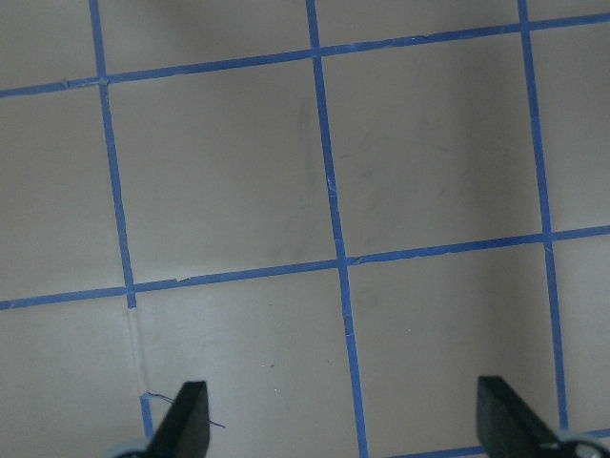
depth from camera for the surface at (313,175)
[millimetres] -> 504 mm
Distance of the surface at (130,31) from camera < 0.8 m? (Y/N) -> Y
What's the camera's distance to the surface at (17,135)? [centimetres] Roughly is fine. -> 50 cm
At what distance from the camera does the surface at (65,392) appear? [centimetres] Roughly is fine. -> 52 cm
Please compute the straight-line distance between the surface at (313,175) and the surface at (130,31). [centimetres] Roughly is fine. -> 26 cm
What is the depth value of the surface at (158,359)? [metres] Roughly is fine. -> 0.51 m
